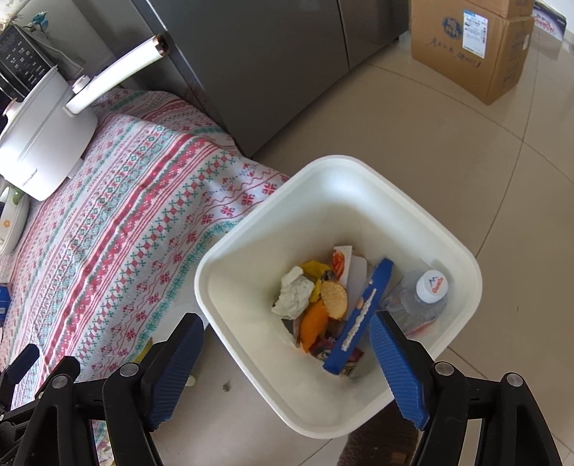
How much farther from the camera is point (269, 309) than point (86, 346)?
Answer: 0.190 meters.
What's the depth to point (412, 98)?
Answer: 0.618 meters.
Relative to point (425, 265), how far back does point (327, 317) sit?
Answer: 0.120 meters.
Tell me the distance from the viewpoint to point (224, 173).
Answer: 0.275 meters.
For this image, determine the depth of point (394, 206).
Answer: 0.255 meters.
